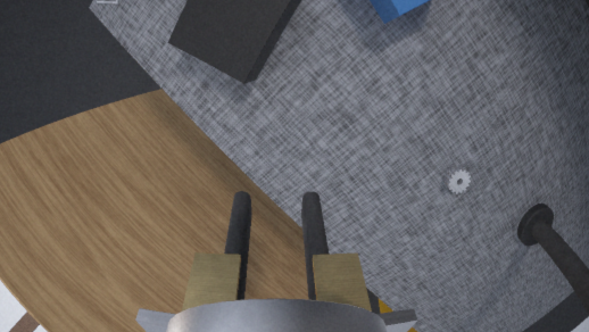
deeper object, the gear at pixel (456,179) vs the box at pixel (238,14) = the gear
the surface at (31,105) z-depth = 142.0cm
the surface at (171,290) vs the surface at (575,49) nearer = the surface at (575,49)
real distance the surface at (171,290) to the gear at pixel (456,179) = 60.3cm
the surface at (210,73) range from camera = 37.5cm
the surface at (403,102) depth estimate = 36.4cm
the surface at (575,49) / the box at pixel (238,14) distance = 56.6cm
